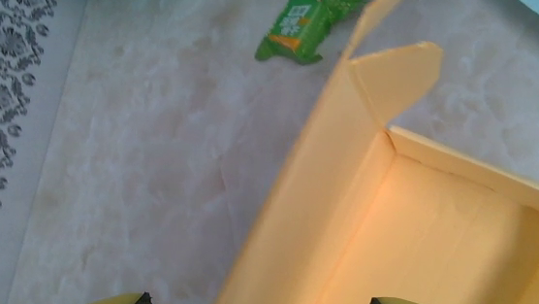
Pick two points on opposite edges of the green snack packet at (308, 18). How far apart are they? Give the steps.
Physical size ≈ 4.1 cm
Edges: (288, 3), (328, 33)
Size in pixels = √((328 - 288)² + (33 - 3)²) = 50 px
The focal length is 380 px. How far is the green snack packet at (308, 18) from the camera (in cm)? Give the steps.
Depth = focal length × physical size / size in pixels = 380 × 4.1 / 50 = 31.2 cm
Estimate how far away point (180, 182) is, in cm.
34.7
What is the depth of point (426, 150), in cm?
22.4
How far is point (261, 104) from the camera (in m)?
0.322
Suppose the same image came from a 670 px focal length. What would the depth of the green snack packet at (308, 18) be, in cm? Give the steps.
Depth = focal length × physical size / size in pixels = 670 × 4.1 / 50 = 54.9 cm
